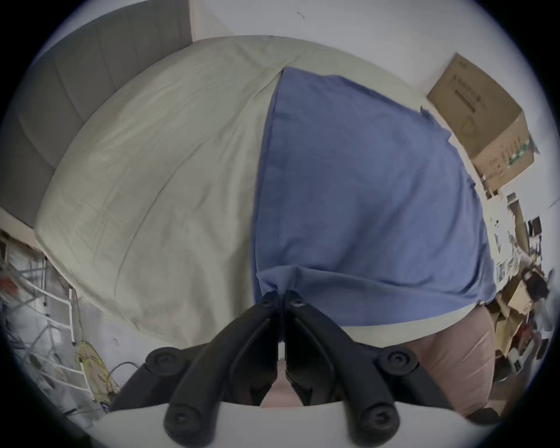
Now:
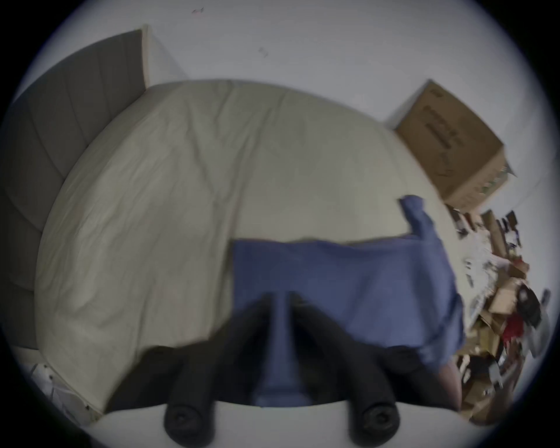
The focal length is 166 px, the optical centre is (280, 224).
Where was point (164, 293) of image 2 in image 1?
[207, 103]
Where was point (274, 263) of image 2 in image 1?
[307, 94]
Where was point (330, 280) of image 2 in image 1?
[356, 116]
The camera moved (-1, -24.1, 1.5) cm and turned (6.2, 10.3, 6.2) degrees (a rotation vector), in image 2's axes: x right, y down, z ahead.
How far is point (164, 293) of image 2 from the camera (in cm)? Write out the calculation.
In image 1: (207, 103)
Lens distortion: too large to triangulate
Estimated depth ≈ 17.1 cm
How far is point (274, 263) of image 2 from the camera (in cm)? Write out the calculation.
In image 1: (307, 94)
Lens distortion: too large to triangulate
Estimated depth ≈ 22.1 cm
